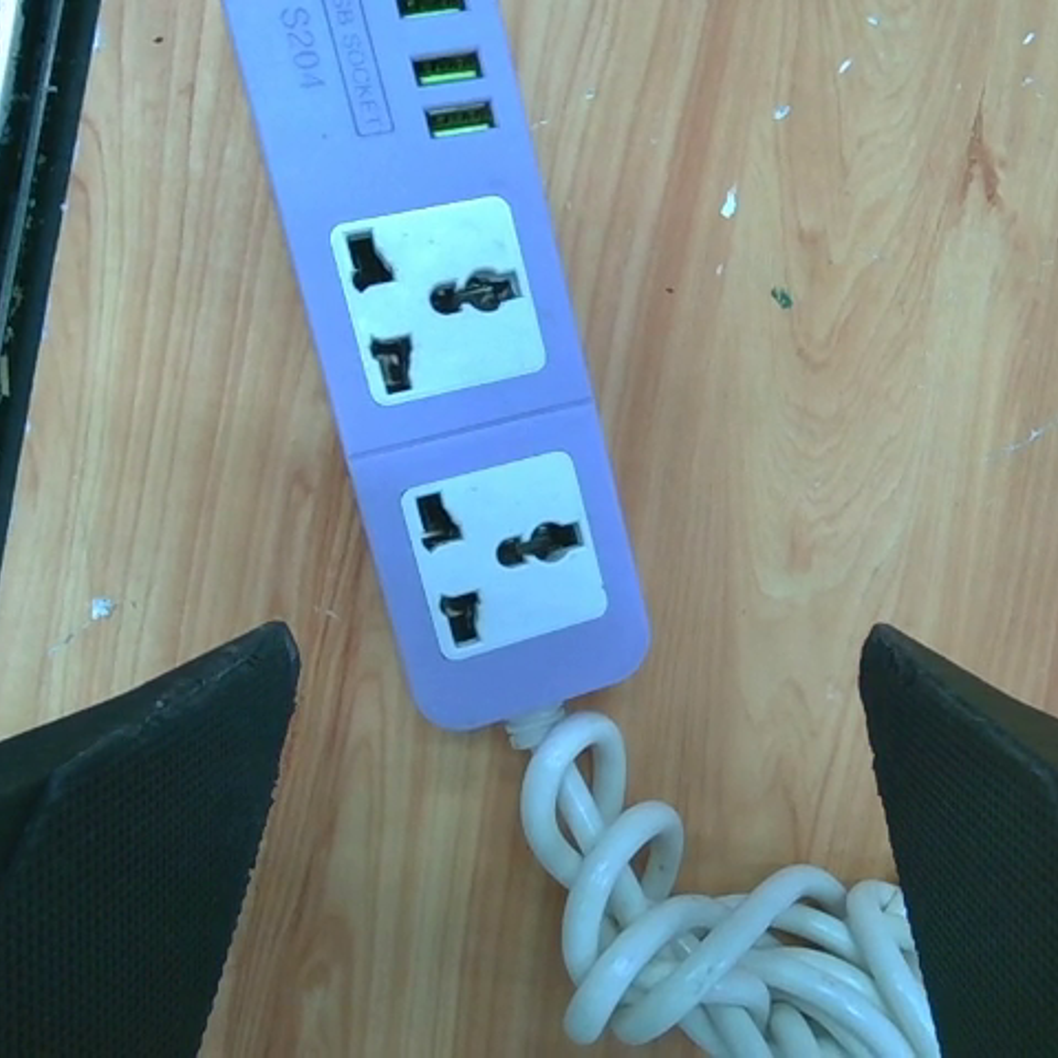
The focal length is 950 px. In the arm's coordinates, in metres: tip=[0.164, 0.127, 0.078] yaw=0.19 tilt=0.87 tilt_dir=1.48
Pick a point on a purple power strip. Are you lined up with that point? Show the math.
Purple power strip: at (378, 87)
Where the gripper would land if lowered vertically: (524, 615)
Gap right in the picture ≈ -0.027 m
Gap up in the picture ≈ 0.098 m
Picture right, in the arm's axes = (cos(yaw), sin(yaw)) = (cos(0.19), sin(0.19)) = (0.982, 0.189)
Picture up, in the arm's axes = (-sin(yaw), cos(yaw)) = (-0.189, 0.982)
Move = gap right × picture right + gap up × picture up = -0.027 × (0.982, 0.189) + 0.098 × (-0.189, 0.982) = (-0.045, 0.091) m
New position = tip + move = (0.164, 0.127) + (-0.045, 0.091) = (0.119, 0.218) m
Distance to move = √((-0.045)² + 0.091²) = 0.102 m
Lined up (within 0.02 m)? 0.102 ≥ 0.02, so no
